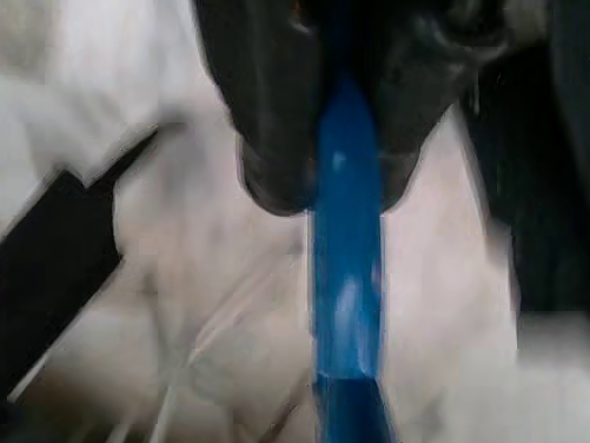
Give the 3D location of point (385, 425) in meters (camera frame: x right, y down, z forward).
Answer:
(0.012, 0.027, 0.064)

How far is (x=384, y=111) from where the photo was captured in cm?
6.6

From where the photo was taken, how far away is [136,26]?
94.4 centimetres

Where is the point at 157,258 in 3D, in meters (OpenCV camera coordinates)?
(-0.279, 0.075, 0.983)

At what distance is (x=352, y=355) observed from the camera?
2.67 inches

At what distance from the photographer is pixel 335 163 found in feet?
0.212

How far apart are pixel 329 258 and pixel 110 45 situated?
1058mm

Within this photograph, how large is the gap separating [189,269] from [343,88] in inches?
37.31

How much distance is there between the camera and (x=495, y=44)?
0.058 metres

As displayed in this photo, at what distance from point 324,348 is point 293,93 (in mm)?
36

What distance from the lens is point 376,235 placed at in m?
0.067

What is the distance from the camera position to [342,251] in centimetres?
6.6

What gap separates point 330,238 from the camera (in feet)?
0.216

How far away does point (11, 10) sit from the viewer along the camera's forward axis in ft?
3.030

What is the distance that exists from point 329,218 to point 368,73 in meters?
0.020

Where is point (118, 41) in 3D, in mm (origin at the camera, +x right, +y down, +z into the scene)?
(-359, -366, 974)
